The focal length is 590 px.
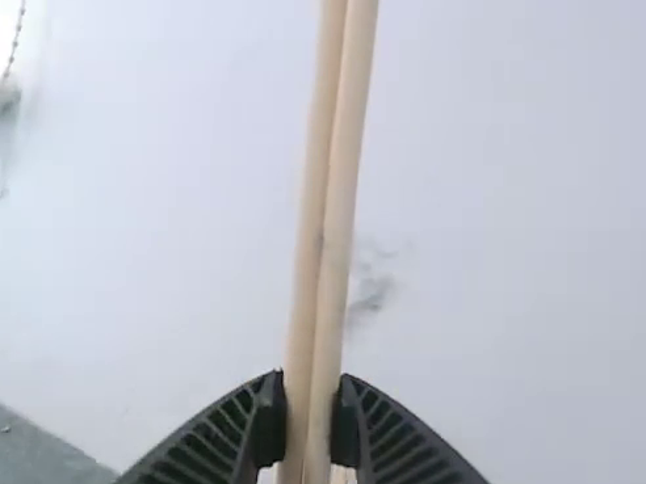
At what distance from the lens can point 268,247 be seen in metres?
0.433

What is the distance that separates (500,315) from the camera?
1.212ft

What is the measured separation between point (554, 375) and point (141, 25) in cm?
38.9

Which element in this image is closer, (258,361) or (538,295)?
(538,295)

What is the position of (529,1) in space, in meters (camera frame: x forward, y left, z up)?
(0.359, -0.124, 0.144)

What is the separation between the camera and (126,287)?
48.6 cm

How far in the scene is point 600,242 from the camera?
13.64 inches

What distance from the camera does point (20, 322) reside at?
0.532 m

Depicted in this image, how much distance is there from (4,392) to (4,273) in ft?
0.355

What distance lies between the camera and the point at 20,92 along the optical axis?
523 mm

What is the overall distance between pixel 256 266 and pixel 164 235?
84 millimetres

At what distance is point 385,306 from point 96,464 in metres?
0.267

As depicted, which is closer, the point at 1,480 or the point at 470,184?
the point at 470,184

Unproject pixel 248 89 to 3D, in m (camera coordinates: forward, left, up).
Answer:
(0.432, 0.053, 0.108)

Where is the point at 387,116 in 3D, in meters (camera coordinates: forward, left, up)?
(0.394, -0.043, 0.083)

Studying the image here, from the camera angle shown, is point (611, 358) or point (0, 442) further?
point (0, 442)

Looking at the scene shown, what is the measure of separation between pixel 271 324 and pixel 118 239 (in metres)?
0.151

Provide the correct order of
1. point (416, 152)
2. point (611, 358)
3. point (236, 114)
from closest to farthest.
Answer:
1. point (611, 358)
2. point (416, 152)
3. point (236, 114)

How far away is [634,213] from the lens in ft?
1.113

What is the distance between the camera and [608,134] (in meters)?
0.343

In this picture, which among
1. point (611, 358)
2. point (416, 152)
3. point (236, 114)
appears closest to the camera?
point (611, 358)

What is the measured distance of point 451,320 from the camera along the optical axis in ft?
1.253

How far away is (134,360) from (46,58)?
25.9 centimetres
